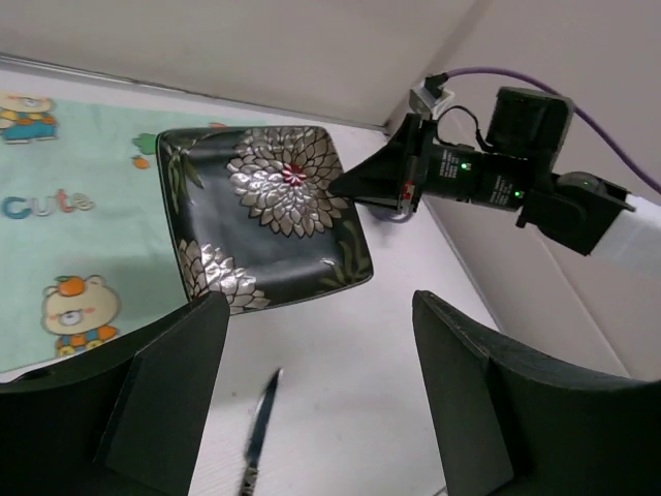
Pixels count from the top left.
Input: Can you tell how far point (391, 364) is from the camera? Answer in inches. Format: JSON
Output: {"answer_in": 24.0}
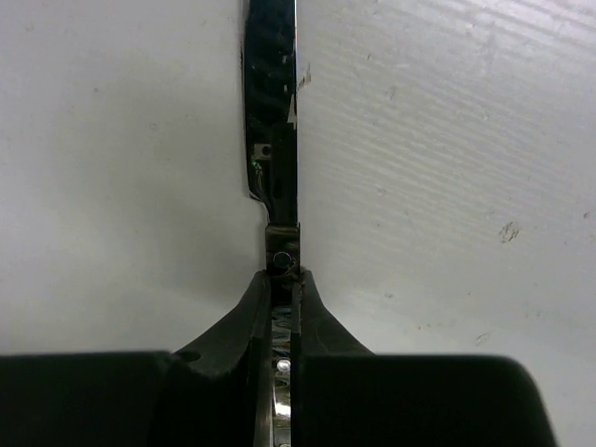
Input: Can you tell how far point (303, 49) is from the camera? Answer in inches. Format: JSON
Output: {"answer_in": 4.8}
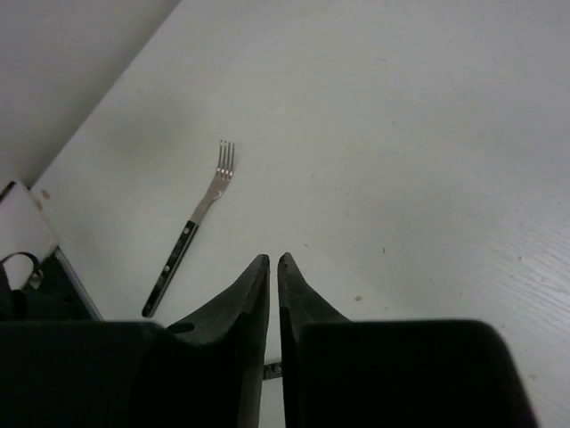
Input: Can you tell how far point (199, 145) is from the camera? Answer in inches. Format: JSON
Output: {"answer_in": 17.5}
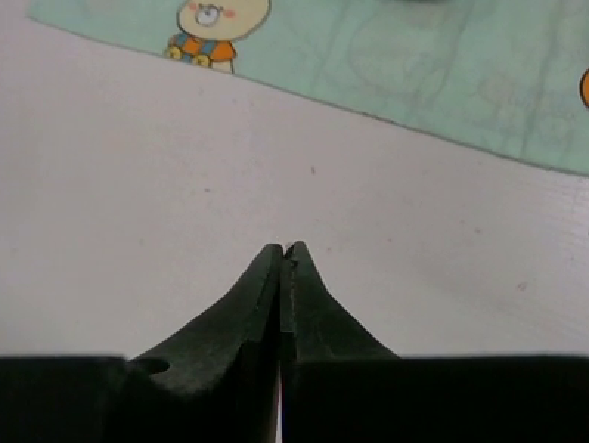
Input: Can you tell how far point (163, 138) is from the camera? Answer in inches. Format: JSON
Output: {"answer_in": 15.8}
